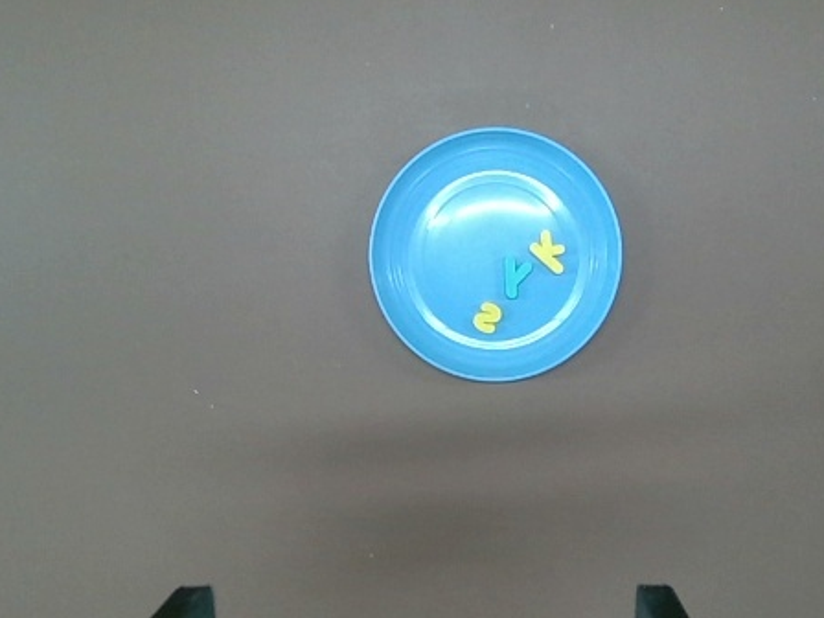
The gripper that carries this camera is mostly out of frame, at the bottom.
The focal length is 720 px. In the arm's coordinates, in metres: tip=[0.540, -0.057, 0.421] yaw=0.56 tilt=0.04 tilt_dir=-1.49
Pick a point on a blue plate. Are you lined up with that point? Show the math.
Blue plate: pixel (493, 240)
Spot straight below the gripper: (470, 344)
Error right in the image ≈ 0.020 m
Error up in the image ≈ 0.083 m
Image right, in the arm's axes = (cos(yaw), sin(yaw)) = (cos(0.56), sin(0.56)) = (0.847, 0.531)
Image up, in the arm's axes = (-sin(yaw), cos(yaw)) = (-0.531, 0.847)
Move = error right × image right + error up × image up = 0.020 × (0.847, 0.531) + 0.083 × (-0.531, 0.847) = (-0.027, 0.081) m
Goal = tip + move = (0.540, -0.057) + (-0.027, 0.081) = (0.513, 0.024) m
Distance to move = √((-0.027)² + 0.081²) = 0.085 m
Lined up (within 0.02 m)? 0.085 ≥ 0.02, so no
